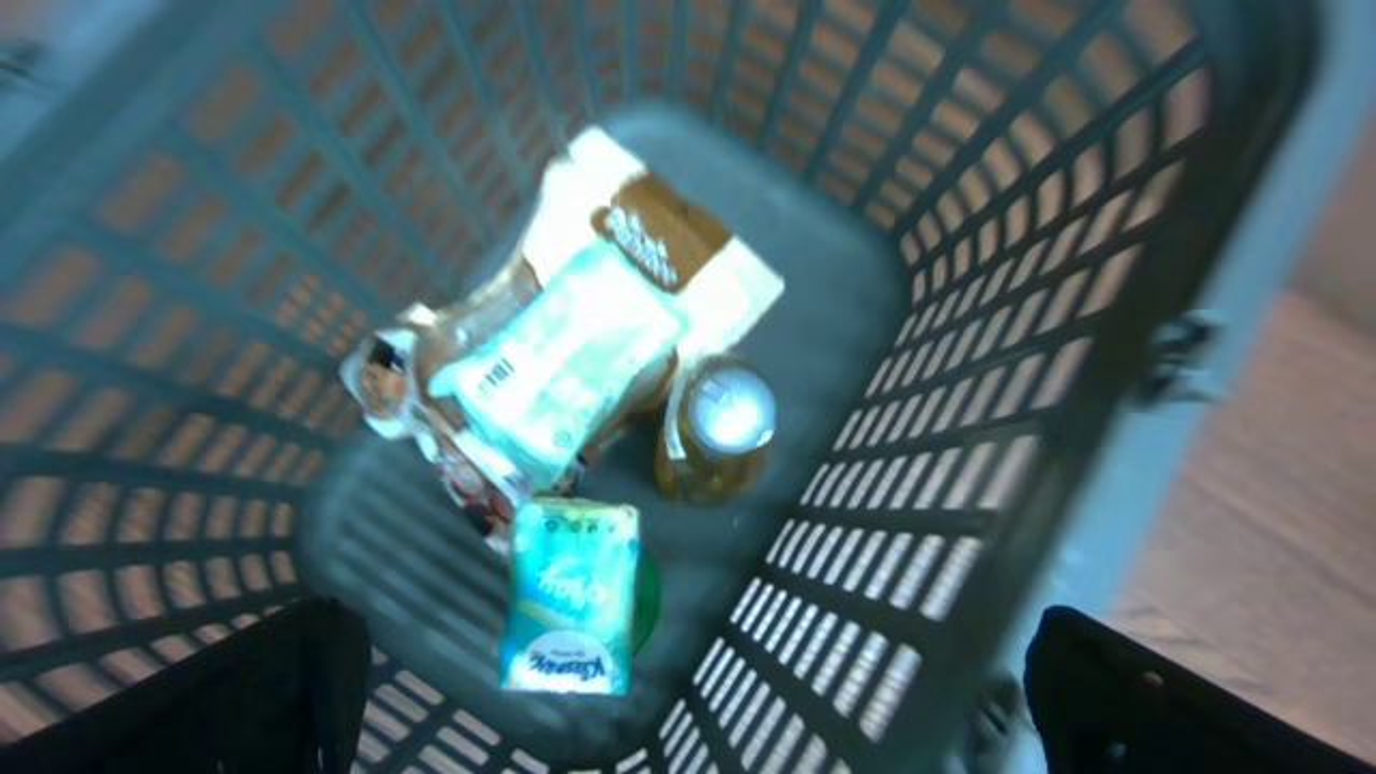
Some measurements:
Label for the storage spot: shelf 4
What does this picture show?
A grey plastic basket with slotted sides holds a few packaged items and a small bottle or jar, seen from above between two dark gripper fingers.
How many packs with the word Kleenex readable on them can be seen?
Just one
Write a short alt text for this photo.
Looking down into a slotted plastic basket with a few packaged goods at the bottom.
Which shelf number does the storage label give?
The label gives shelf 4.
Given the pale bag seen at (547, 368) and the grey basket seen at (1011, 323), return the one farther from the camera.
the pale bag
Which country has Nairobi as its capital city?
Nairobi is the capital of Kenya.
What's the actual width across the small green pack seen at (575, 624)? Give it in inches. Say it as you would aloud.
two inches
